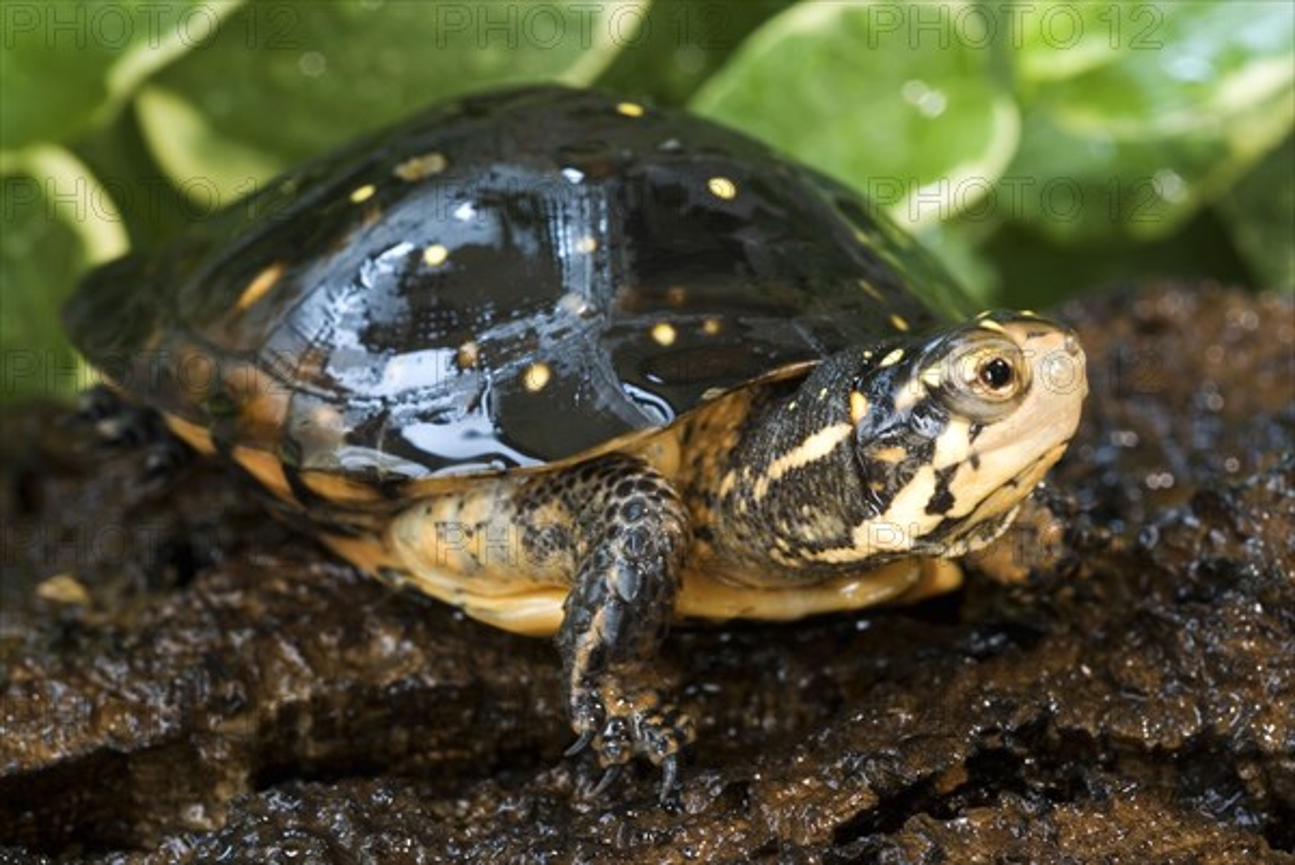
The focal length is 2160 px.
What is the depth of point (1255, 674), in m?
0.216
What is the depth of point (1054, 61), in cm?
30.6
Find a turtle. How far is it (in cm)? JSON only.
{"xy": [592, 380], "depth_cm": 22.1}
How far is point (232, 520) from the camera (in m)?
0.256
